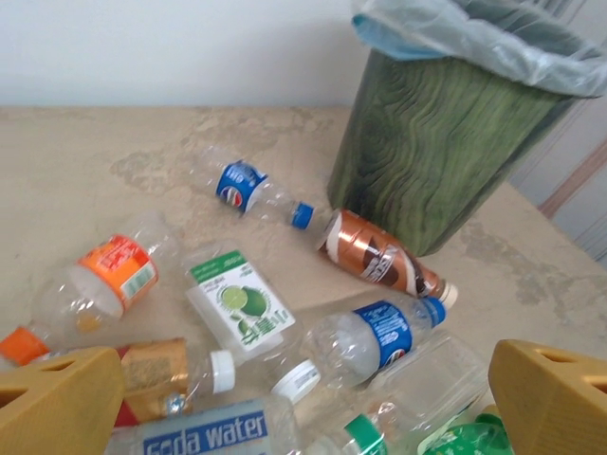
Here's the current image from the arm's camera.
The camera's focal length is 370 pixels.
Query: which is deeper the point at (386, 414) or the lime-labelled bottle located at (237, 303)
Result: The lime-labelled bottle located at (237, 303).
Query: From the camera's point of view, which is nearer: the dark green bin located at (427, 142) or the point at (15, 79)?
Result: The dark green bin located at (427, 142).
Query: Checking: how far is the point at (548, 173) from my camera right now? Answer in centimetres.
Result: About 69.3 centimetres.
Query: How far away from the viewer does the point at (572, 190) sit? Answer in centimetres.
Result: About 66.0 centimetres.
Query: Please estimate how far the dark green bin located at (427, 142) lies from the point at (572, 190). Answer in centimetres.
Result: About 47.8 centimetres.
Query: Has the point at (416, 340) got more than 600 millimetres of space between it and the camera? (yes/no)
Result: No.
